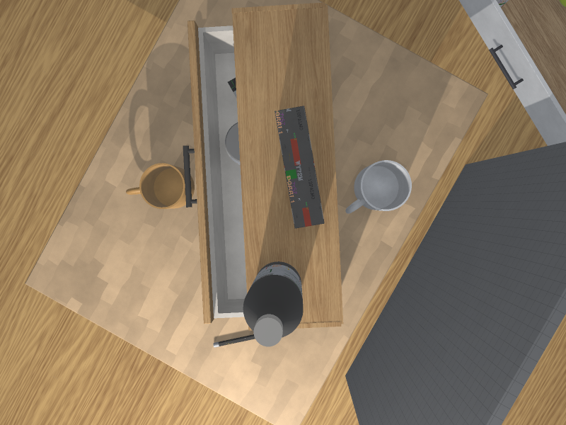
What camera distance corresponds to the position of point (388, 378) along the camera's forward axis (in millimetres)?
1269

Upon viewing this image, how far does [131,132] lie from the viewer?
0.999m

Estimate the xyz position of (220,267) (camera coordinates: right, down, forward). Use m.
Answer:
(-0.114, 0.100, 0.914)

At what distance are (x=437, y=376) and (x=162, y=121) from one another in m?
0.751

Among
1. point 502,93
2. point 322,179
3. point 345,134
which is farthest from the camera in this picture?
point 502,93

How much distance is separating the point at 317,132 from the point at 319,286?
0.250 meters

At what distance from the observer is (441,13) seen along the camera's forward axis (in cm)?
163.1

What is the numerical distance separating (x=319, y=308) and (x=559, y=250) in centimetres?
41.1

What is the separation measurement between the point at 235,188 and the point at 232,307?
0.230 meters

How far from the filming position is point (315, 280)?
819 mm

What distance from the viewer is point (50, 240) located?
39.65 inches

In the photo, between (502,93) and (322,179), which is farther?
(502,93)

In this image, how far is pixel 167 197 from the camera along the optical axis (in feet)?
3.266

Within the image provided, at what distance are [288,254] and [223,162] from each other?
0.265 m

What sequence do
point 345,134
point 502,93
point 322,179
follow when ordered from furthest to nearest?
point 502,93 → point 345,134 → point 322,179

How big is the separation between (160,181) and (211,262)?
9.08 inches

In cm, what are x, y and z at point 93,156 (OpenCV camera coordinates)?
(-62.9, -18.6, 166.9)

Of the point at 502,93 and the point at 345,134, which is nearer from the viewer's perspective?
the point at 345,134

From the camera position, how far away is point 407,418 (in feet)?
3.435

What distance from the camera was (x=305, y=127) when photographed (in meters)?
0.721

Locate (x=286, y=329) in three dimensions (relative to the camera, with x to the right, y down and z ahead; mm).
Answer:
(4, 141, 606)

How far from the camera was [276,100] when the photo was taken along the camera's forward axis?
81.5 cm

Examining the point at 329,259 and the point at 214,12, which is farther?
the point at 214,12
